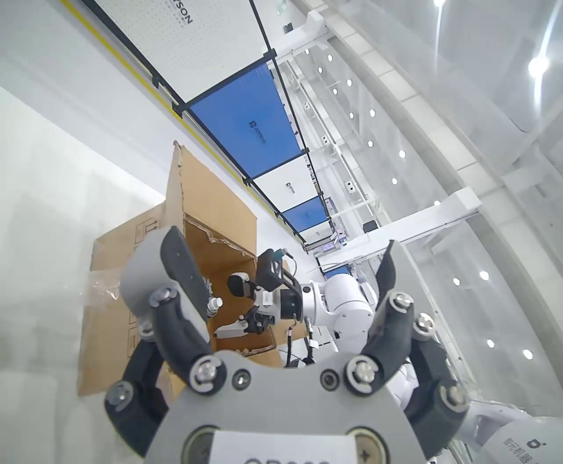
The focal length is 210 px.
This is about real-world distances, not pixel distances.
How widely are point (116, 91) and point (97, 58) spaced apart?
0.239 metres

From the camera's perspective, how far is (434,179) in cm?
744.1

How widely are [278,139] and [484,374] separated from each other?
10334mm

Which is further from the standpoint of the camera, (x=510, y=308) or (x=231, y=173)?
(x=510, y=308)

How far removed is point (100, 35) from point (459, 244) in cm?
957.9

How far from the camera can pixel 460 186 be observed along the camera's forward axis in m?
6.591

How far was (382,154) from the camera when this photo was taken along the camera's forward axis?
354.42 inches

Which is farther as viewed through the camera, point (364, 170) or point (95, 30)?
point (364, 170)

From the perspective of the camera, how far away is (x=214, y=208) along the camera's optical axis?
433mm

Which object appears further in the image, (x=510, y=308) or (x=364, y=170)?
(x=364, y=170)

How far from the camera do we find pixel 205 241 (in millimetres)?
438

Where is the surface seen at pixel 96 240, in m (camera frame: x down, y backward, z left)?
(0.015, -0.353, 0.334)

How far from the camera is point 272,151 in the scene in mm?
3014

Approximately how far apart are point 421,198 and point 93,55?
8915 mm

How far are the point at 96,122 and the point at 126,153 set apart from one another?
219mm

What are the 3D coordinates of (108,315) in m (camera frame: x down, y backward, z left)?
(0.117, -0.281, 0.249)

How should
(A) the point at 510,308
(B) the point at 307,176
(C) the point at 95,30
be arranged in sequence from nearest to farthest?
(C) the point at 95,30 → (B) the point at 307,176 → (A) the point at 510,308

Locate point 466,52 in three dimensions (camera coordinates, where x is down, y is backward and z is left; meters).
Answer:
(-5.639, -5.831, -5.591)

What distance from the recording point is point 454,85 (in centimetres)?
659.5

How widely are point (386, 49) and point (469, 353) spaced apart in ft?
39.683

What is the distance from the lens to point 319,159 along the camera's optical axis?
29.908 ft

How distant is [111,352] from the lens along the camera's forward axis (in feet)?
0.839

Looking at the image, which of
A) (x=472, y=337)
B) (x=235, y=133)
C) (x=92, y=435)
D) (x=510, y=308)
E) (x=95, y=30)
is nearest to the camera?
(x=92, y=435)
